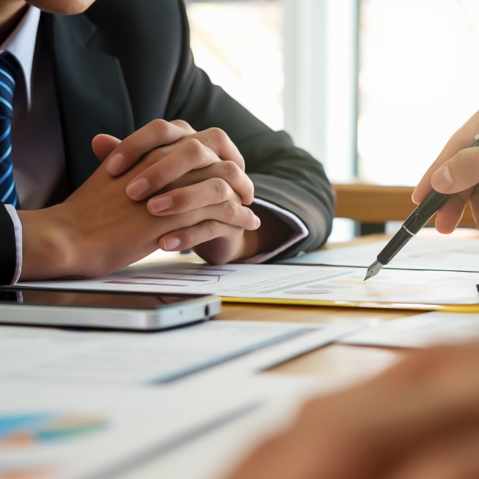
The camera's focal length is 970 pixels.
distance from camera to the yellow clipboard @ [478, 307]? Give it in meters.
Roughly 0.583 metres
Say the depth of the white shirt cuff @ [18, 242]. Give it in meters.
Roughly 0.663 metres
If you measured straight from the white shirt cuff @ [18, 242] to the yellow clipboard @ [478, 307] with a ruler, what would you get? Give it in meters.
Roughly 0.317 metres
